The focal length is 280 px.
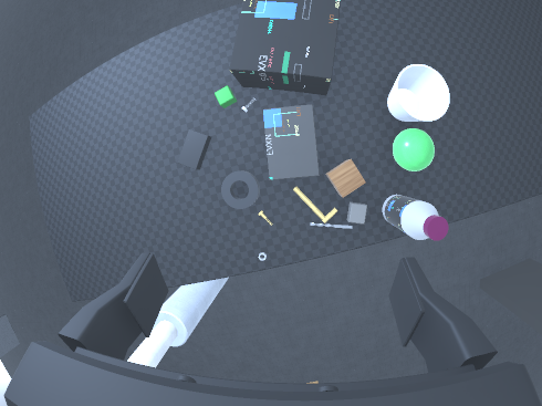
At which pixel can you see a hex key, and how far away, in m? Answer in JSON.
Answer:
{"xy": [313, 207], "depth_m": 0.458}

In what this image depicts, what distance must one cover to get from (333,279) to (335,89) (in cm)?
113.8

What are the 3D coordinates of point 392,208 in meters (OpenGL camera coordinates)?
(0.187, -0.008, -0.400)

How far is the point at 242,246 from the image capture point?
1.601 ft

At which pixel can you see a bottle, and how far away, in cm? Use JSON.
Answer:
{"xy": [415, 218], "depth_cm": 32.1}

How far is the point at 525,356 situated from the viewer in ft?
4.19

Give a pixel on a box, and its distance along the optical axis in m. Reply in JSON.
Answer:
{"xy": [291, 142], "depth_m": 0.362}

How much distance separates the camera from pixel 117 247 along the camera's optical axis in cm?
52.3

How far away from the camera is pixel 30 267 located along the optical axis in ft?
5.51

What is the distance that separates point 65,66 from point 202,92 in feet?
6.01

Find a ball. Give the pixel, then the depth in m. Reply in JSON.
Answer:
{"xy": [413, 149], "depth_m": 0.369}

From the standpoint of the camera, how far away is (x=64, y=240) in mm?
544

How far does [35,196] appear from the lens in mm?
1580

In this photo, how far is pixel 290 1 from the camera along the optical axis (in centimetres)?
34.0

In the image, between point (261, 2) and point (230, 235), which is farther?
point (230, 235)

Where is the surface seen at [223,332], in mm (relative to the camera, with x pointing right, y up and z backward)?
(-289, -758, -1500)

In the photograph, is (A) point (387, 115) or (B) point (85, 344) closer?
(B) point (85, 344)

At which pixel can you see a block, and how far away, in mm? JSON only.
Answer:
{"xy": [345, 178], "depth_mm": 411}

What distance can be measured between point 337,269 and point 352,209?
1018 mm

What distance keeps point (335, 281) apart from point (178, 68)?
124.6 centimetres

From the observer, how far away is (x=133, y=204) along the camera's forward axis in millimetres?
506
